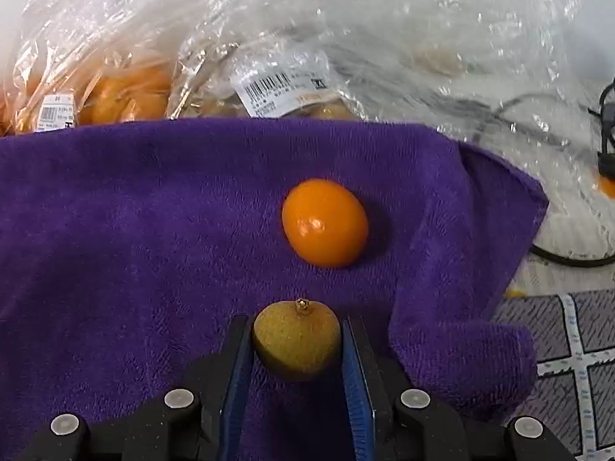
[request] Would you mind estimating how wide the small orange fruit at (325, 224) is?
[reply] Approximately 3.3 cm
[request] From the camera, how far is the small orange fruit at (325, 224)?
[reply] Approximately 13.7 cm
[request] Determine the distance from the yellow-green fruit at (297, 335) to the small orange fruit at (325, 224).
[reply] Approximately 4.6 cm
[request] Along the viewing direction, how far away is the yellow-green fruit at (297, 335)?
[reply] Approximately 10.5 cm
